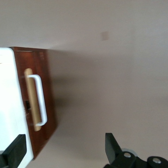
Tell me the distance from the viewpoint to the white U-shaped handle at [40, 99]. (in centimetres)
~42.8 cm
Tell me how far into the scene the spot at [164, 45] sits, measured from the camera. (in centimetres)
~46.4 cm
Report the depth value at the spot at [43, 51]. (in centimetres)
~50.9 cm
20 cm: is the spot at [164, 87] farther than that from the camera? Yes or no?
yes
